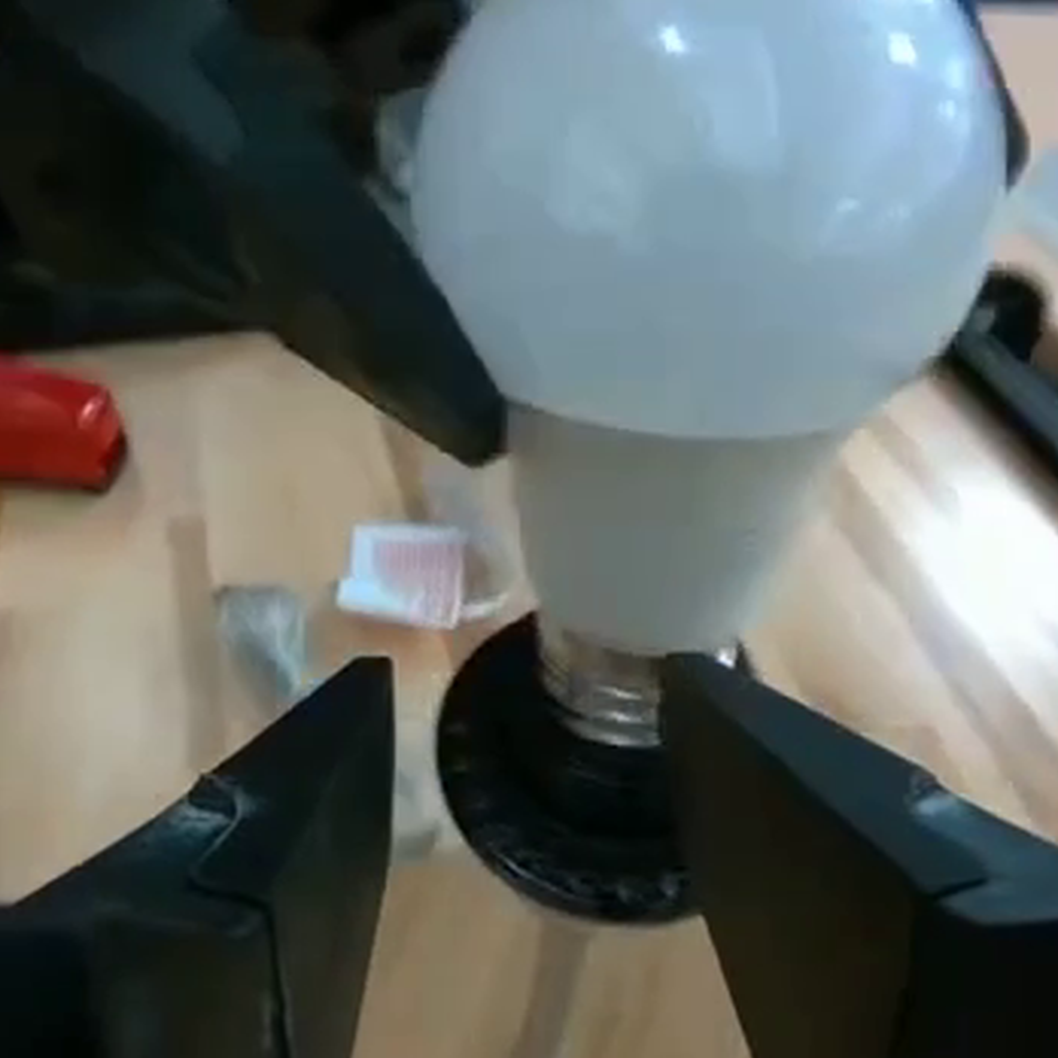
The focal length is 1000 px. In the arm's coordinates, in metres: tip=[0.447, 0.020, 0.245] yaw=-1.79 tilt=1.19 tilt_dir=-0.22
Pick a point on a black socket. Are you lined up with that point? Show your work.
Black socket: at (548, 798)
Going straight down, the gripper lands at: (540, 883)
Offset right in the image ≈ 0.002 m
Offset up in the image ≈ 0.011 m
Image right, in the arm's axes = (cos(yaw), sin(yaw)) = (cos(-1.79), sin(-1.79)) = (-0.217, -0.976)
Image up, in the arm's axes = (-sin(yaw), cos(yaw)) = (0.976, -0.217)
Move = offset right · image right + offset up · image up = 0.002 · (-0.217, -0.976) + 0.011 · (0.976, -0.217) = (0.010, -0.004) m
Goal = tip + move = (0.447, 0.020) + (0.010, -0.004) = (0.457, 0.016) m
Length of the move = √(0.010² + (-0.004)²) = 0.011 m
Lined up (within 0.02 m)? 0.011 < 0.02, so yes
